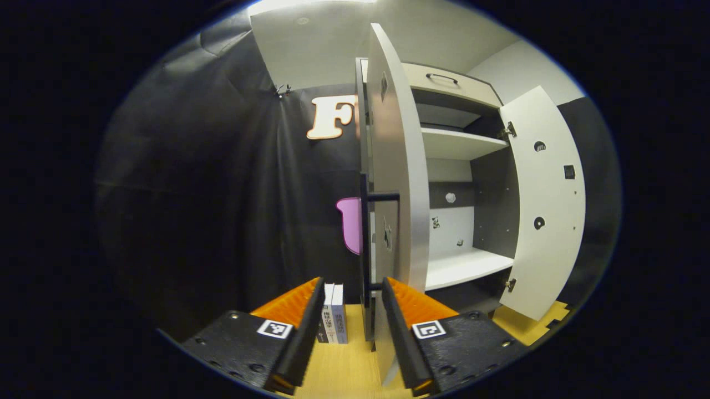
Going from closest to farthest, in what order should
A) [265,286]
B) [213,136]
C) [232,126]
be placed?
[213,136] < [232,126] < [265,286]

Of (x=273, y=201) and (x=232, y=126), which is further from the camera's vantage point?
(x=273, y=201)

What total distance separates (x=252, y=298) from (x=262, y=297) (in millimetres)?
61

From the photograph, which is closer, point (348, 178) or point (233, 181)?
point (233, 181)

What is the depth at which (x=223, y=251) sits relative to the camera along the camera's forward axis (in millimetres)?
477

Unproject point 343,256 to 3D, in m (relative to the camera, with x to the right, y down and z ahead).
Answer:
(-0.047, 0.273, 0.746)

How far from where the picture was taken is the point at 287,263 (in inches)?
28.95

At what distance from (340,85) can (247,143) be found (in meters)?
0.582

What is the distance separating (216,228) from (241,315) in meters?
0.569

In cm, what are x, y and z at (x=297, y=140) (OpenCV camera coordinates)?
(-25.9, -32.3, 74.5)

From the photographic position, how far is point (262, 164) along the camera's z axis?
72.2 cm

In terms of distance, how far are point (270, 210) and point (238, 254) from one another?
0.269 meters

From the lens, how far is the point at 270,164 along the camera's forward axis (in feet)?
2.430

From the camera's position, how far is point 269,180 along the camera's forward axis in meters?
0.735

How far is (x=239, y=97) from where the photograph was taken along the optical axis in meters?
0.518

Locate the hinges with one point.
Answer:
(507, 131)

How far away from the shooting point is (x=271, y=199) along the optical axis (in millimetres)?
740

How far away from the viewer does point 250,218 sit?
65.9 cm
